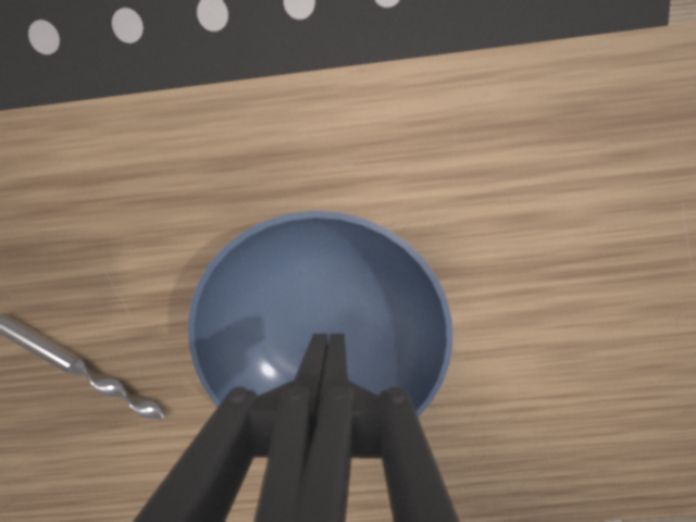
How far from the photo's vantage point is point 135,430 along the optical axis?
211 millimetres

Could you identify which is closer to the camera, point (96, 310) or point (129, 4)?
point (129, 4)

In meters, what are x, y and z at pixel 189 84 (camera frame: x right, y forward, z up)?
(-0.080, 0.165, 0.089)

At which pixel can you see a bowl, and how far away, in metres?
[320,291], 0.184 metres

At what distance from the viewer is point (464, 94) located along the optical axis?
163 millimetres

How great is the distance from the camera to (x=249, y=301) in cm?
18.1

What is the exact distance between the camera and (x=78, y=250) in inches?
7.23

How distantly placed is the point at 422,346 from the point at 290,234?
0.298ft

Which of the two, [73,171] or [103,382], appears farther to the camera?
[103,382]

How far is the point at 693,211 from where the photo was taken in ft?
0.577

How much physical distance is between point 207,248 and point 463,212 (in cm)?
14.3

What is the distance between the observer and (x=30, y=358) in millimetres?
199

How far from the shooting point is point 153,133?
169mm

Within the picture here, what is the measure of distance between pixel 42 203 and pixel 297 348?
0.160m

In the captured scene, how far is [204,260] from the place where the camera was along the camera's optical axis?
0.605 feet

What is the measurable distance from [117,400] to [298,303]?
0.134 metres

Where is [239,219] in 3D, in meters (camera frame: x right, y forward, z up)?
(-0.059, 0.179, 0.023)

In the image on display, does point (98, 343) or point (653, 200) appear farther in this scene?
point (98, 343)
